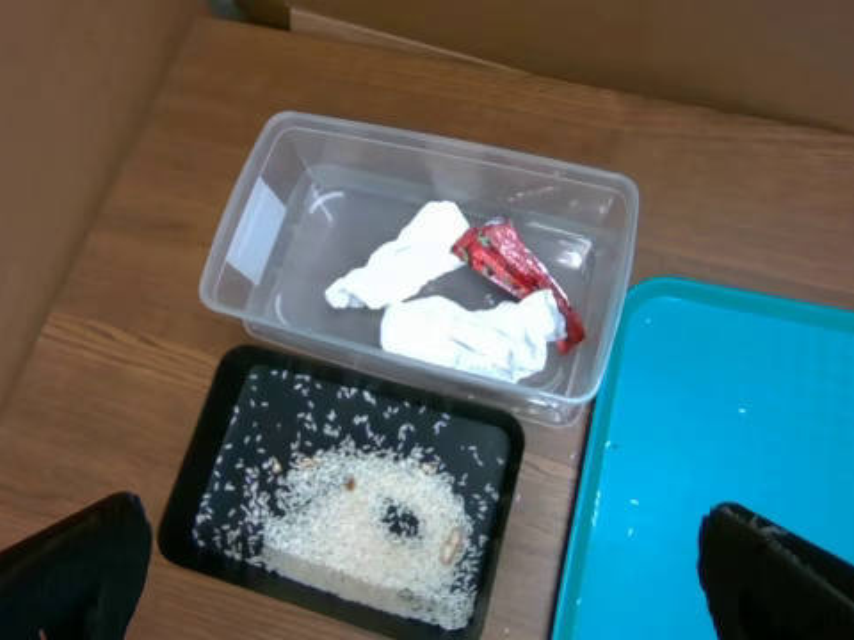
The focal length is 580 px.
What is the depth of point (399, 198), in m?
0.57
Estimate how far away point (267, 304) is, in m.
0.55
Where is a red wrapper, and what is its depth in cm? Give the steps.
Location: (490, 248)
Opposite edges: (471, 228), (585, 334)
Apparent size = sqrt((585 - 471)^2 + (334 - 228)^2) = 156 px
True size ≈ 13.4 cm
Depth = focal length * true size / apparent size = 580 * 13.4 / 156 = 49.8 cm
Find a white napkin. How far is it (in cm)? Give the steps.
Location: (415, 258)
Opposite edges: (358, 307), (463, 219)
Apparent size = sqrt((463 - 358)^2 + (307 - 219)^2) = 137 px
True size ≈ 12.7 cm
Depth = focal length * true size / apparent size = 580 * 12.7 / 137 = 53.8 cm
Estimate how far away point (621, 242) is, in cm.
45.1
